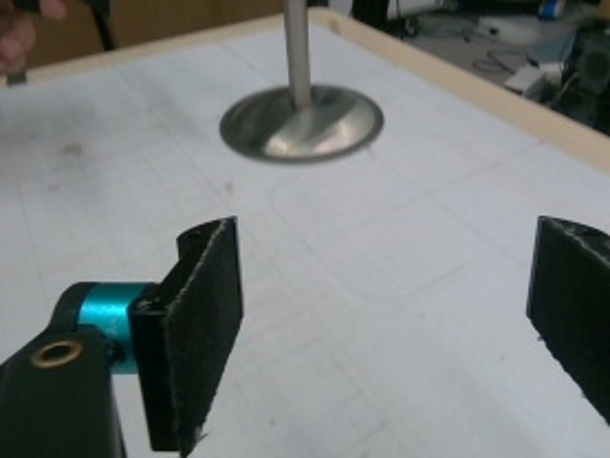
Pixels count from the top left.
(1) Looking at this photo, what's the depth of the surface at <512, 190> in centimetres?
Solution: It's 34cm away.
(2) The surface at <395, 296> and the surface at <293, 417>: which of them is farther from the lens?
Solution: The surface at <395, 296>, it's more distant.
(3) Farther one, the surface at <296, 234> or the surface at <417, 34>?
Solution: I think the surface at <417, 34>.
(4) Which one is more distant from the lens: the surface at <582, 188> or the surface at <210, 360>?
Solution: That would be the surface at <582, 188>.
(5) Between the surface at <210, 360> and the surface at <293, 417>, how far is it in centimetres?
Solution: Approximately 15cm.
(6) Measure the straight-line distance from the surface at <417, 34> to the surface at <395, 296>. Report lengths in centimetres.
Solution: 245cm or so.
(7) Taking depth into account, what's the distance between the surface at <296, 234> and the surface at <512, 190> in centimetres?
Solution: Somewhere around 16cm.
